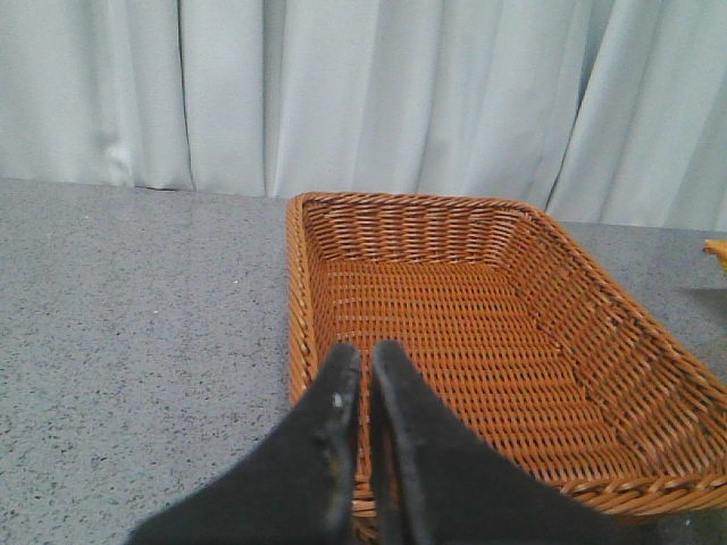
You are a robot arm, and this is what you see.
The left/right displacement of the brown basket seen at (531, 343) relative to the tool tip is 13 centimeters right.
Seen from the camera, the brown basket seen at (531, 343) lies at a depth of 43 centimeters.
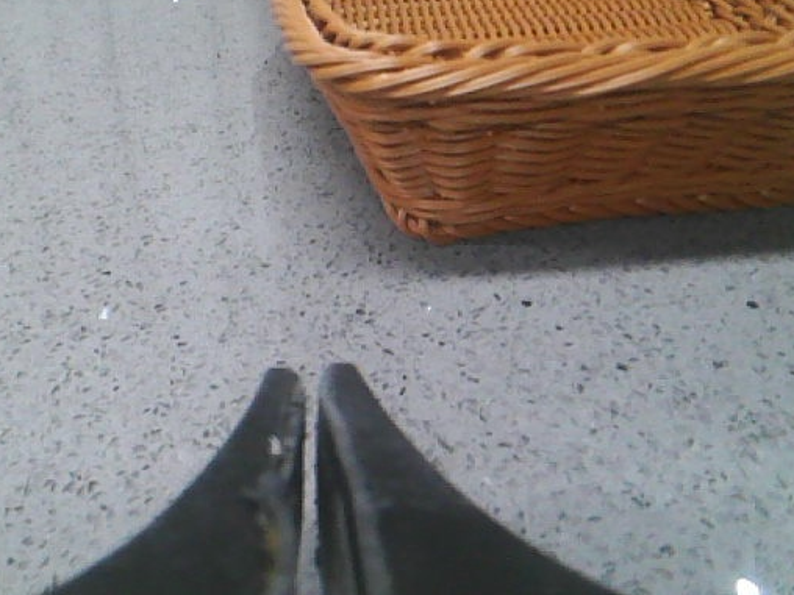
The left/right displacement of the brown basket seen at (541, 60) relative to the tool tip is 5 centimeters right.
Seen from the camera, the brown basket lies at a depth of 17 centimeters.
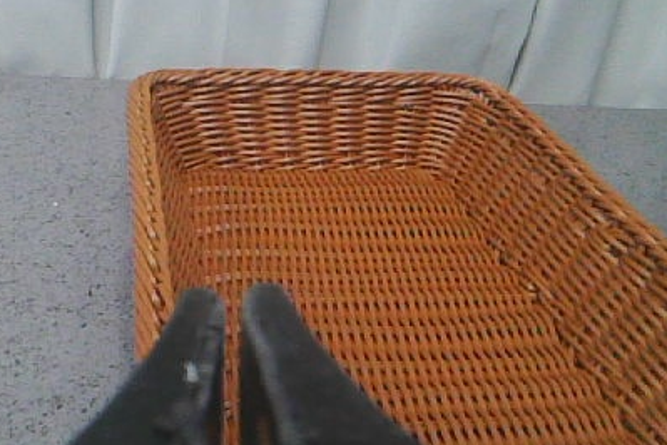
The left/right displacement of the brown basket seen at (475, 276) relative to the tool tip is 13 centimeters right.
Seen from the camera, the brown basket lies at a depth of 44 centimeters.
